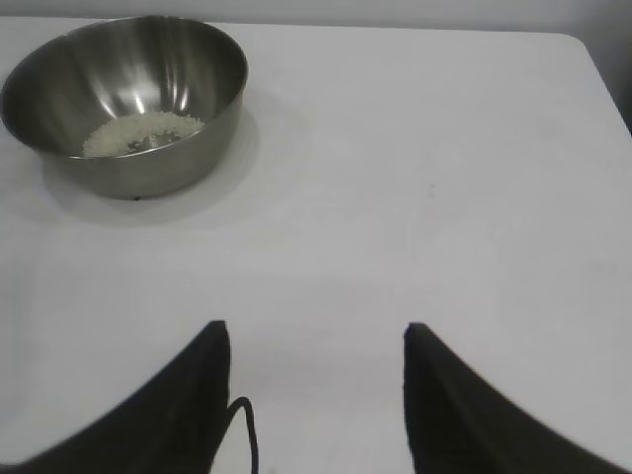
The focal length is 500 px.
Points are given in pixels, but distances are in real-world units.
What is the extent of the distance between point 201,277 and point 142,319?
5.4 cm

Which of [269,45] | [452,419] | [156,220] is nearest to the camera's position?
[452,419]

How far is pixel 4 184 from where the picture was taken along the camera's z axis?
0.478 m

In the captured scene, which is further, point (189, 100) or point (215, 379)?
point (189, 100)

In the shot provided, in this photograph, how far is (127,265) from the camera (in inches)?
16.39

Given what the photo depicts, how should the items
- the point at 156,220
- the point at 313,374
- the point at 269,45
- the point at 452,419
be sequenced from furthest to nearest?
1. the point at 269,45
2. the point at 156,220
3. the point at 313,374
4. the point at 452,419

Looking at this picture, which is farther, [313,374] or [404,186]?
[404,186]

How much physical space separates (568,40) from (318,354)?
0.522m

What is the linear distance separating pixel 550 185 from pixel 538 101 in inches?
5.18

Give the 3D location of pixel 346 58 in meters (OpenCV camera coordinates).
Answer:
(0.033, -0.203, 0.617)

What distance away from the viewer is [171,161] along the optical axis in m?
0.416

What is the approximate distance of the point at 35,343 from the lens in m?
0.371

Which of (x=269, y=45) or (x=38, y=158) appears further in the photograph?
(x=269, y=45)

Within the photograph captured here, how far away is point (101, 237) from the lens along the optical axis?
435 mm

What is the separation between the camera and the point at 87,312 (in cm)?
38.7

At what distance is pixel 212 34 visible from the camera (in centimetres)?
50.2

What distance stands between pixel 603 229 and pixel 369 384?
0.249 m

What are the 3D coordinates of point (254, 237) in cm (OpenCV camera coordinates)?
(-5.6, 1.0, 43.4)

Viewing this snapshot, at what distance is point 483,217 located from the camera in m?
0.446

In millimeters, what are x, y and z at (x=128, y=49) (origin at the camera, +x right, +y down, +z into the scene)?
(-195, -181, 525)

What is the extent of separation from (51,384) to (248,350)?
0.134 meters

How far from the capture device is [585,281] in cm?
40.1

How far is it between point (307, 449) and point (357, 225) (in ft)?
0.625
